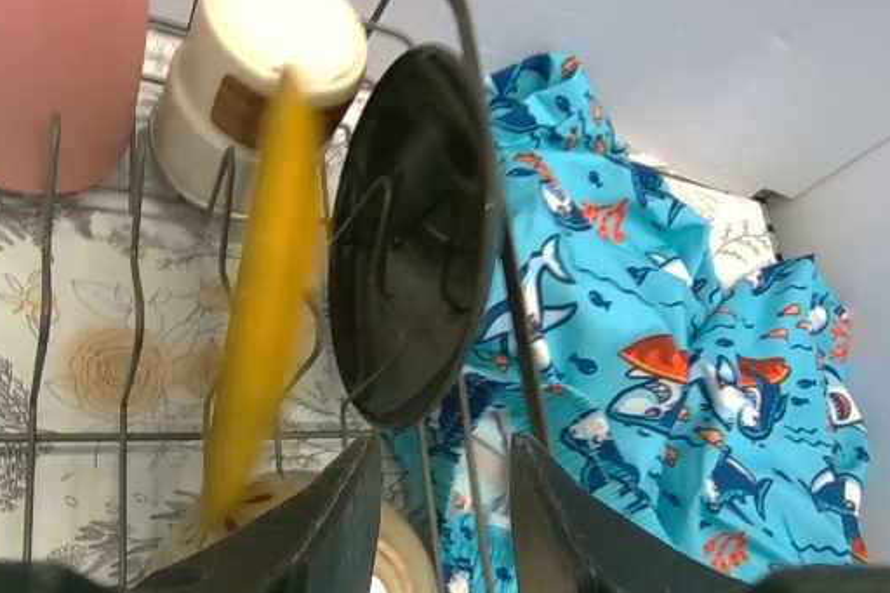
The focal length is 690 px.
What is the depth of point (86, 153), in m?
0.260
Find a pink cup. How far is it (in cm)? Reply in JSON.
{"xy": [26, 25], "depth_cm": 20.3}
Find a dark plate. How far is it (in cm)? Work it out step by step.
Location: (412, 247)
Endpoints: (397, 428), (431, 46)
Apparent size = sqrt((431 - 397)**2 + (428 - 46)**2) = 384 px
Actual size ~ 14.1 cm
Distance = focal length * actual size / apparent size = 690 * 14.1 / 384 = 25.3 cm
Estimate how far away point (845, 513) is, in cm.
45.1
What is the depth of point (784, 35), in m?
0.451
